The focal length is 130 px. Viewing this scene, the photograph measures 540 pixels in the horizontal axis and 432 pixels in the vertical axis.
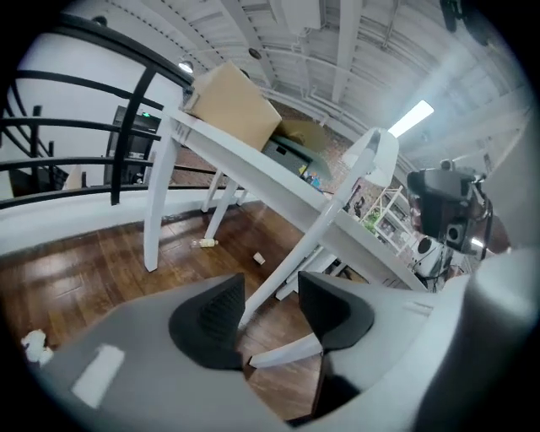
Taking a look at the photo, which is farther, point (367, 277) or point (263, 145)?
point (263, 145)

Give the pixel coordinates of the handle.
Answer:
(314, 229)

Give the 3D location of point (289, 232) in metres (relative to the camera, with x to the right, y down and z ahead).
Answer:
(0.347, 0.361, 2.254)

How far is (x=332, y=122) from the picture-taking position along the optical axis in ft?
8.624

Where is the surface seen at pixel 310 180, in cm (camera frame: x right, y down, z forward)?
(33.2, -27.2, 102.8)

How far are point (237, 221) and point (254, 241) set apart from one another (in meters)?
0.349

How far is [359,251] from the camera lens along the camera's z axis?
19.5 cm

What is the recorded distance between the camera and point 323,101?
2.160 meters

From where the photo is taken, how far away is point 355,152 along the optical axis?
0.398m

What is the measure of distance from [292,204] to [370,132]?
0.495 m

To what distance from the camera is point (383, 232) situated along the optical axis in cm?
220.6

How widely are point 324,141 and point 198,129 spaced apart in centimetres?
40.1

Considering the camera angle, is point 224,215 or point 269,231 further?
point 269,231

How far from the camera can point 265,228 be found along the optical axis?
1.840 m

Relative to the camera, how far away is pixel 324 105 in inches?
89.14

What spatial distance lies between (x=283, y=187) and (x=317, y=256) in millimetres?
699

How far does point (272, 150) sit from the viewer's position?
396mm

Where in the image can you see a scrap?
(259,259)

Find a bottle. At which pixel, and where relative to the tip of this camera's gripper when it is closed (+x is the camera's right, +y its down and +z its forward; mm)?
[205,243], offset (-512, 188, 801)

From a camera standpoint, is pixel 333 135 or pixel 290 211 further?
pixel 333 135
